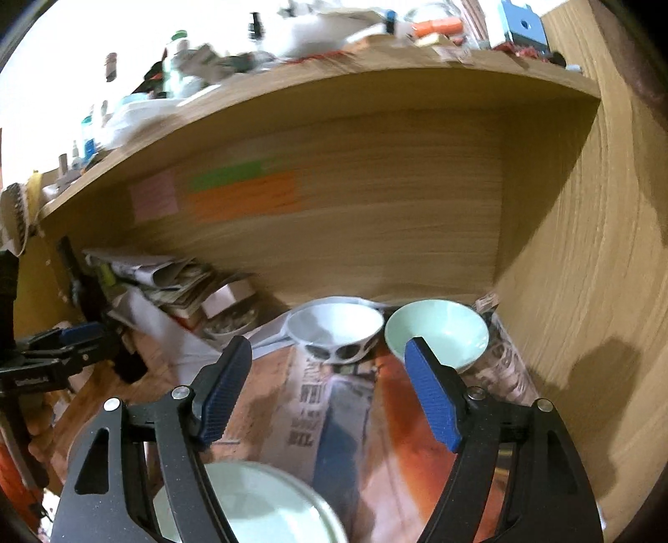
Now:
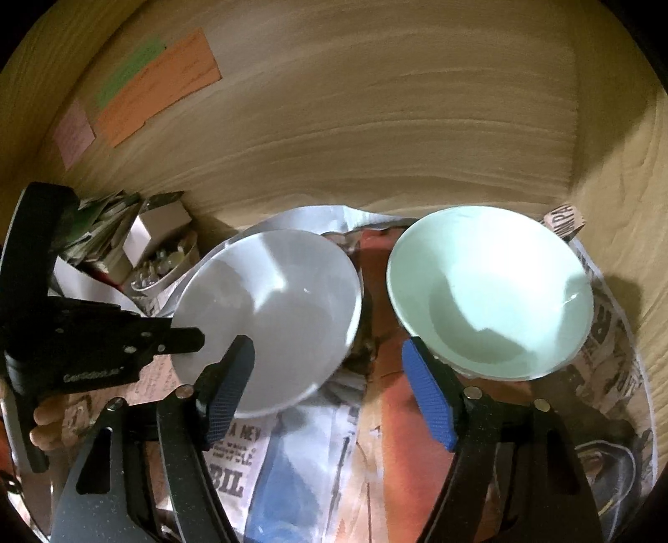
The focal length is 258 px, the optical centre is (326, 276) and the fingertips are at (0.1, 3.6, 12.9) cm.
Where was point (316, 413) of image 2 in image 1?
[349, 400]
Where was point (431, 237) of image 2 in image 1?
[408, 316]
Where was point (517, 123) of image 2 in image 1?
[463, 250]
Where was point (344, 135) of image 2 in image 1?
[366, 258]
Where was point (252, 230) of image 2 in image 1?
[301, 306]
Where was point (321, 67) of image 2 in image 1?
[361, 218]
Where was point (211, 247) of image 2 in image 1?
[272, 313]
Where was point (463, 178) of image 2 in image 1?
[429, 284]
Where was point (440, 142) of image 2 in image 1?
[418, 263]
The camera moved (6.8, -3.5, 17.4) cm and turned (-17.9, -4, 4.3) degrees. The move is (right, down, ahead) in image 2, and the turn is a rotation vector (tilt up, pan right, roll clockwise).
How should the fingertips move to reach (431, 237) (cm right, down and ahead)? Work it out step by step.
In image 1: (408, 316)
Lens distortion: small
Corrected for the turn = (408, 316) rotated by (17.9, 4, -4.3) degrees = (429, 228)
Parallax in y = 228 - 237 = -9 px, too small to triangulate
Estimated depth ≈ 19.3 cm
Right of the camera ≈ 8.4 cm
Down from the camera ≈ -3.1 cm
From the fingertips = (right, down, depth) - fingertips = (8.4, -3.1, 19.3) - (0.1, 3.6, 12.9) = (8.3, -6.7, 6.4) cm
Between the fingers? no
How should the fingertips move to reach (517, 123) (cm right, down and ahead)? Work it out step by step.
In image 1: (463, 250)
Lens distortion: too large to triangulate
Estimated depth ≈ 14.8 cm
Right of the camera ≈ 16.7 cm
Down from the camera ≈ -13.5 cm
From the fingertips = (right, down, depth) - fingertips = (16.7, -13.5, 14.8) - (0.1, 3.6, 12.9) = (16.6, -17.1, 1.9) cm
Between the fingers? no
